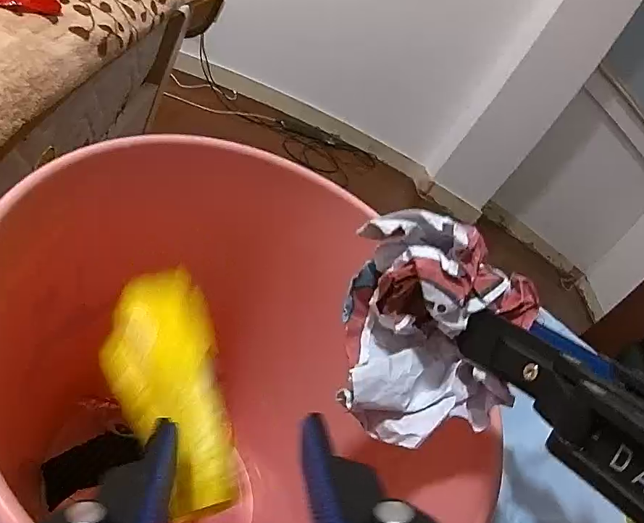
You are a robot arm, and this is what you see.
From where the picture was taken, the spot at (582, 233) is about 2169 mm away.
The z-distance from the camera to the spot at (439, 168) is 1736 mm.
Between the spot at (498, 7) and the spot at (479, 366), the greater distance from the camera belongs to the spot at (498, 7).
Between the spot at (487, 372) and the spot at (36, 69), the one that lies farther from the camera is the spot at (36, 69).
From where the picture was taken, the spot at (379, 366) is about 142 mm away.
